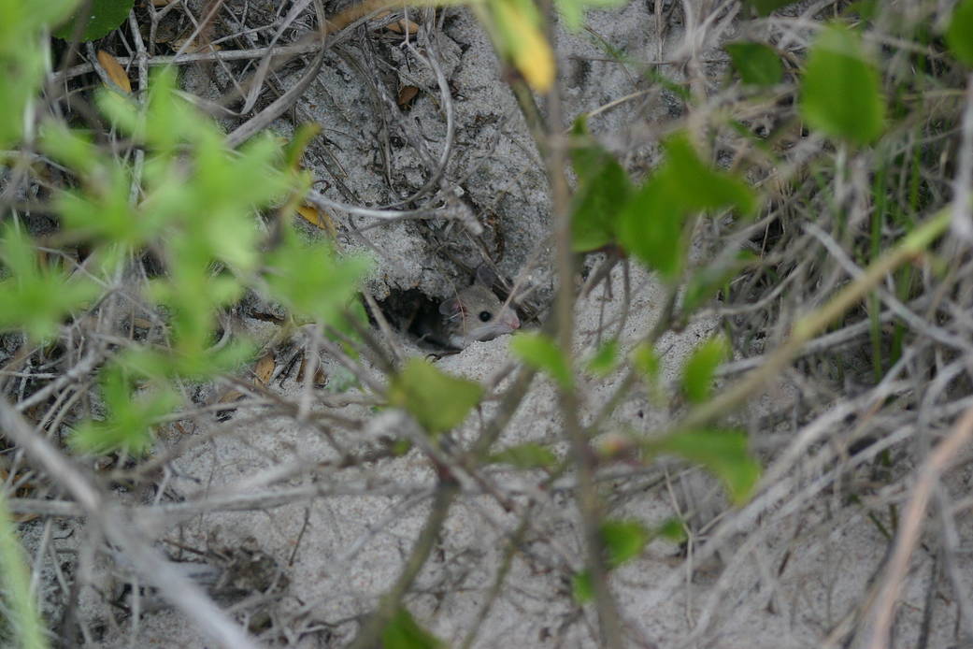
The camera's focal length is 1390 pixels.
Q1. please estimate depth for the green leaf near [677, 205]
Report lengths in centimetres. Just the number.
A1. 38.4

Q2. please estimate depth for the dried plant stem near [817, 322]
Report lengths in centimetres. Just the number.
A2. 37.8

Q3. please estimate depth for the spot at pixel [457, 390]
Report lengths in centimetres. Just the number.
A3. 39.9

